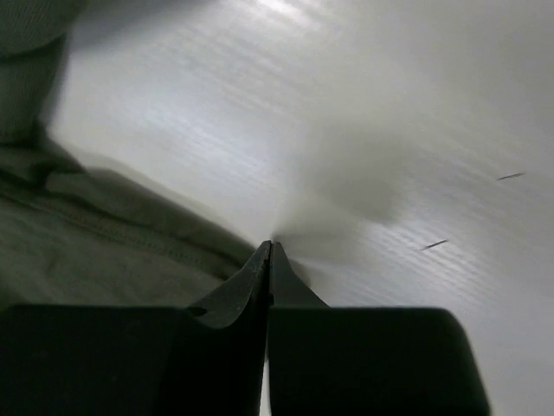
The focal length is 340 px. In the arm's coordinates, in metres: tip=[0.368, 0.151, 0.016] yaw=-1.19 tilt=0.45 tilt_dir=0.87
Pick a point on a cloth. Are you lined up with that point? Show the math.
Cloth: pixel (87, 238)
Where the gripper would land: (274, 243)
Gap right in the picture ≈ -0.084 m
Gap up in the picture ≈ 0.001 m
Picture right, in the arm's axes = (cos(yaw), sin(yaw)) = (cos(-1.19), sin(-1.19)) = (0.372, -0.928)
Picture up, in the arm's axes = (-sin(yaw), cos(yaw)) = (0.928, 0.372)
Move = gap right · picture right + gap up · picture up = -0.084 · (0.372, -0.928) + 0.001 · (0.928, 0.372) = (-0.030, 0.078) m
Goal = tip + move = (0.368, 0.151) + (-0.030, 0.078) = (0.338, 0.229) m
Distance to move = √((-0.030)² + 0.078²) = 0.084 m
Lined up (within 0.02 m)? 0.084 ≥ 0.02, so no
